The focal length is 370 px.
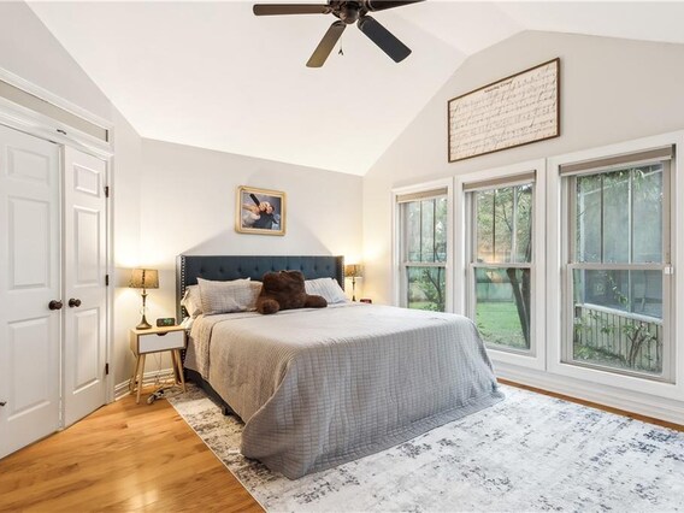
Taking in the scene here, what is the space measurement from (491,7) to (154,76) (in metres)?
3.07

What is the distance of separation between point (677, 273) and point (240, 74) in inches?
158

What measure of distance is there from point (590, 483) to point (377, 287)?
11.8 ft

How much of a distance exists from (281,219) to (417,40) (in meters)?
2.52

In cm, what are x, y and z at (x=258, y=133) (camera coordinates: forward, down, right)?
(424, -140, -95)

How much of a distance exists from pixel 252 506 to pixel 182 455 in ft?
2.44

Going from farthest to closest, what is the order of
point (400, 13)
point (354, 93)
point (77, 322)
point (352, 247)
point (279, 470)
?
point (352, 247) → point (354, 93) → point (400, 13) → point (77, 322) → point (279, 470)

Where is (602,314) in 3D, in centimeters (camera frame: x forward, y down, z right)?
(346, 53, 238)

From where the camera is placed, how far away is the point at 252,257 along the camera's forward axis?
14.7 ft

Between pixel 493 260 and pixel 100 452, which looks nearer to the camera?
pixel 100 452

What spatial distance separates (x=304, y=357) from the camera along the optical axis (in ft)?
7.35

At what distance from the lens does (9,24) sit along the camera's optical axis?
92.8 inches

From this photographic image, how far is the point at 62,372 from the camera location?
2.76m

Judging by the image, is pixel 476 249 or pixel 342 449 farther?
pixel 476 249

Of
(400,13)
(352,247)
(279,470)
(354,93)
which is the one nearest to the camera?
(279,470)

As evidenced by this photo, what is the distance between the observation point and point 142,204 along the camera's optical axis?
12.4ft

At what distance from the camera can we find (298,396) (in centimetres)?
220

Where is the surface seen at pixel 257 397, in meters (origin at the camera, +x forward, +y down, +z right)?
(2.41, 0.91, -0.55)

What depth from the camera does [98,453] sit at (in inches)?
94.5

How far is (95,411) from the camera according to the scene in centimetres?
307

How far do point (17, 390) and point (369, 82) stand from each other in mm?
4044

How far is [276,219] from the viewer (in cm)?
476

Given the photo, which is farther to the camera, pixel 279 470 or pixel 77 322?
pixel 77 322
